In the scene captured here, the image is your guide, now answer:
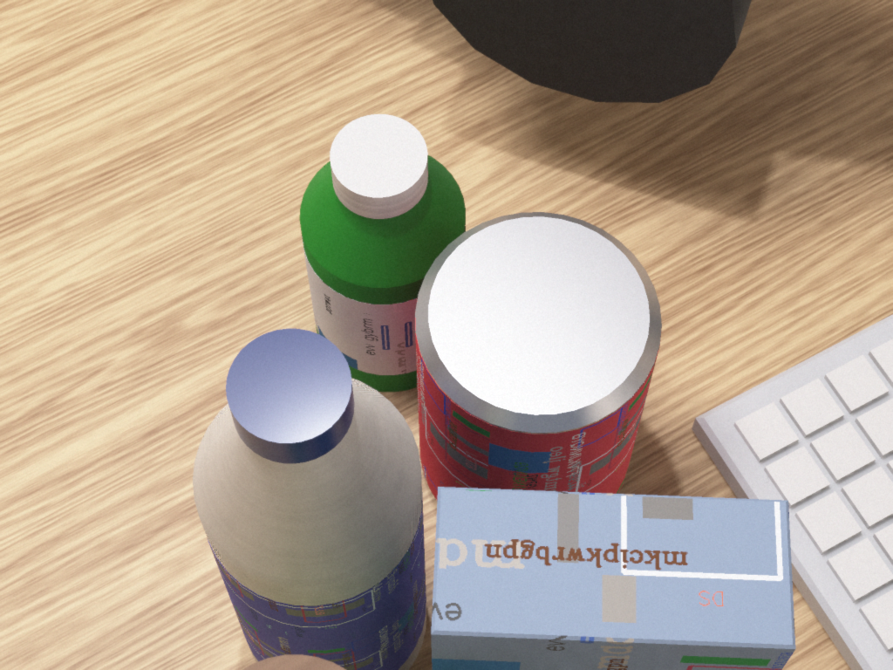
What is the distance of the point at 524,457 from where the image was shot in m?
0.511

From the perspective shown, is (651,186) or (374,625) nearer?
(374,625)

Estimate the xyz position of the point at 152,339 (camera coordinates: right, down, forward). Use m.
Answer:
(-0.108, 0.002, 0.624)

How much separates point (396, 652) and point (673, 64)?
0.215m

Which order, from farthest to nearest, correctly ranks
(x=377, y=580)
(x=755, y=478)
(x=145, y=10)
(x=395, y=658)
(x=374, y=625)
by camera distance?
(x=145, y=10), (x=755, y=478), (x=395, y=658), (x=374, y=625), (x=377, y=580)

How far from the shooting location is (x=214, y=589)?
58.3 cm

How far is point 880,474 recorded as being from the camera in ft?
1.912

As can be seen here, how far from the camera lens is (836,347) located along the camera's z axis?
0.607 m

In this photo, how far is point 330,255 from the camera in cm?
54.1

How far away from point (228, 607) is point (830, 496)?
20.9 centimetres

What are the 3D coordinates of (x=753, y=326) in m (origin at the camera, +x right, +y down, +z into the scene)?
(0.113, -0.003, 0.626)

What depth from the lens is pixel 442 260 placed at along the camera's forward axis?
1.689 ft

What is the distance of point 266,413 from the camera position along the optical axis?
401 mm

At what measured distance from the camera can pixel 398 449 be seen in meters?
0.447

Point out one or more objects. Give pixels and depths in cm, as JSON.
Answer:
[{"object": "can", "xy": [534, 357], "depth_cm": 49.9}]

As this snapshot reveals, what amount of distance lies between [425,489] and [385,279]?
9.4cm

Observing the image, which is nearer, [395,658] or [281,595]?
[281,595]

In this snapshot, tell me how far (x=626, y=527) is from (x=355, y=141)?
17.0 centimetres
